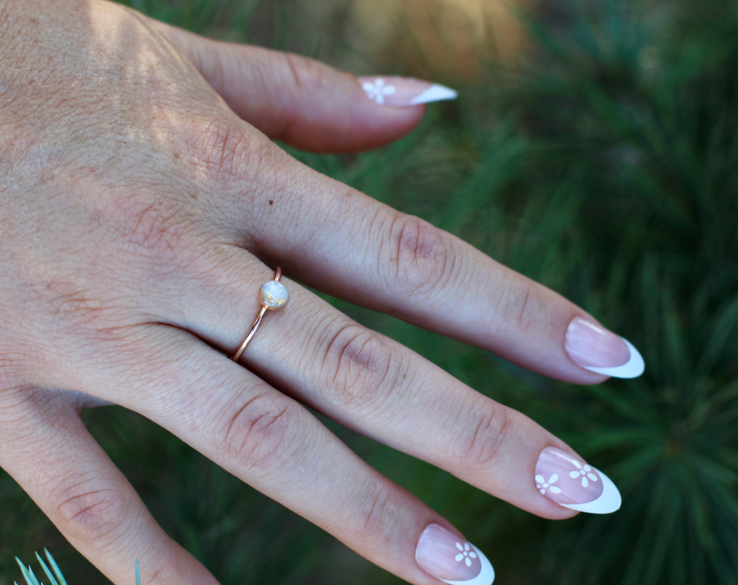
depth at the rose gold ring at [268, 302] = 151 millimetres
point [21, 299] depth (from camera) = 148 millimetres
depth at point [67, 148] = 149 millimetres
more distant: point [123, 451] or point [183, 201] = point [123, 451]
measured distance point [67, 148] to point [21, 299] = 27 millimetres
